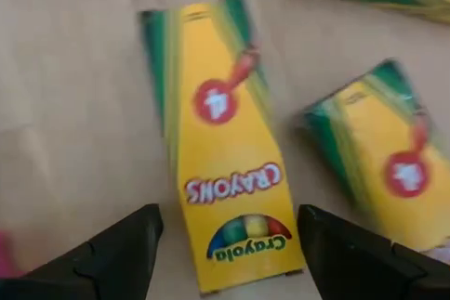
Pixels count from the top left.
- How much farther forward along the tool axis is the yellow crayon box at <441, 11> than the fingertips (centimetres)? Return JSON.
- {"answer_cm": 1.2}
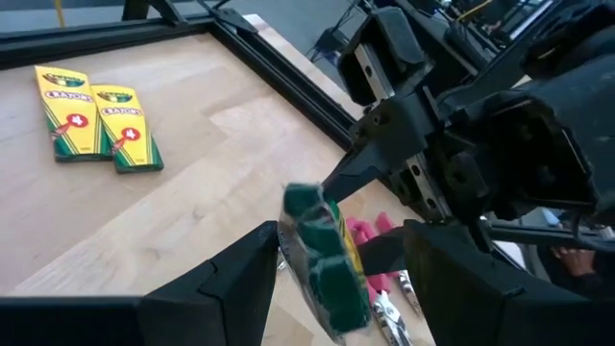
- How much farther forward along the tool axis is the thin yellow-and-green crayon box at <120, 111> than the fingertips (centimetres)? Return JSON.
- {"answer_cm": 19.2}
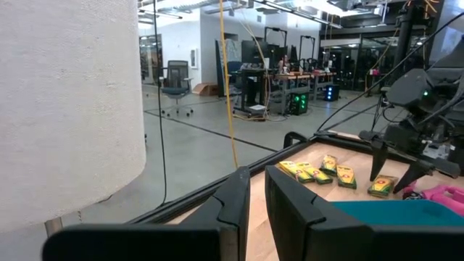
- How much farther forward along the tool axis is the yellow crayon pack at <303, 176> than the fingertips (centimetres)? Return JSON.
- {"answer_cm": 36.3}
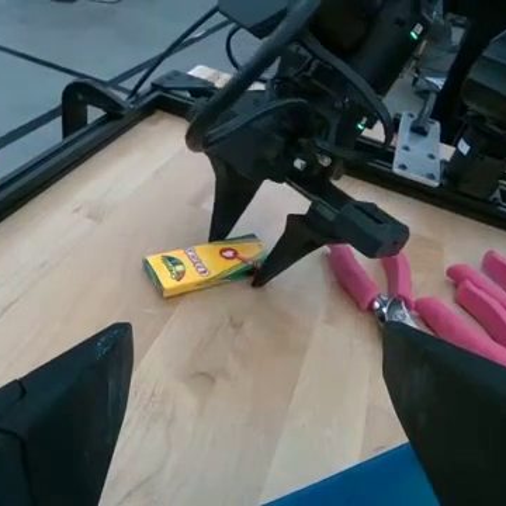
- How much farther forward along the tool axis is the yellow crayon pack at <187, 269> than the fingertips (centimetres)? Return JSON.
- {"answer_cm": 21.5}
